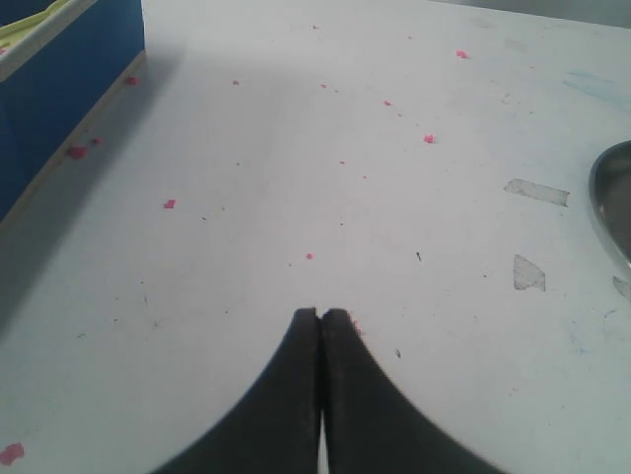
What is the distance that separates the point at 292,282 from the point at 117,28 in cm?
24.2

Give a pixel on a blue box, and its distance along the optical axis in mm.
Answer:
(59, 89), 311 mm

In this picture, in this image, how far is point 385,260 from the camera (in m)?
0.308

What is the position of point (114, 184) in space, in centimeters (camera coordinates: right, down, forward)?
(-13.1, -2.0, 32.2)

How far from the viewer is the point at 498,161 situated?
1.328 ft

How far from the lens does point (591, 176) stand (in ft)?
1.231

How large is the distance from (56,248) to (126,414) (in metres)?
0.111

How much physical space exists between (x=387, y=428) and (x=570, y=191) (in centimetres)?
37.8

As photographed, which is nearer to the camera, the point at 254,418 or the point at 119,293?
the point at 254,418

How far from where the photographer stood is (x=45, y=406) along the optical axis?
0.719 feet

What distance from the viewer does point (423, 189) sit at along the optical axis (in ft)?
1.197

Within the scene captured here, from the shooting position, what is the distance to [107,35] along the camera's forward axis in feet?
1.179

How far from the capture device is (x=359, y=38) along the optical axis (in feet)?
1.755

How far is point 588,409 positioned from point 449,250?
0.379ft

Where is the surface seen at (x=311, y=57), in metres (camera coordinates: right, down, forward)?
(-0.003, -0.158, 0.488)

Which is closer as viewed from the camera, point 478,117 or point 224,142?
point 224,142

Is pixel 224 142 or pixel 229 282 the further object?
pixel 224 142

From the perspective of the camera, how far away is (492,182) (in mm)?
384
